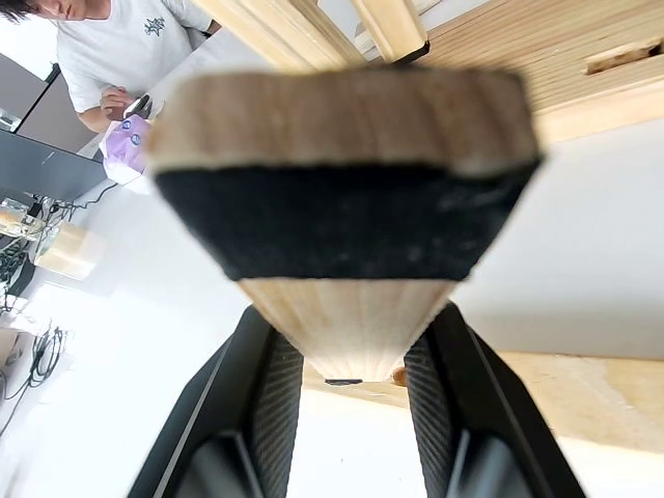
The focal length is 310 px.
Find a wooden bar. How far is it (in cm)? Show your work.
Location: (341, 209)
Edges: (232, 72), (473, 267)
Apparent size = √((473 - 232)² + (267 - 72)²) = 310 px
Physical size ≈ 4.4 cm
Depth = focal length × physical size / apparent size = 310 × 4.4 / 310 = 4.4 cm
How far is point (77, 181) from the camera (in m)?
0.798
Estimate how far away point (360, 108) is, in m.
0.038
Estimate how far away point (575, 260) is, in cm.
15.9
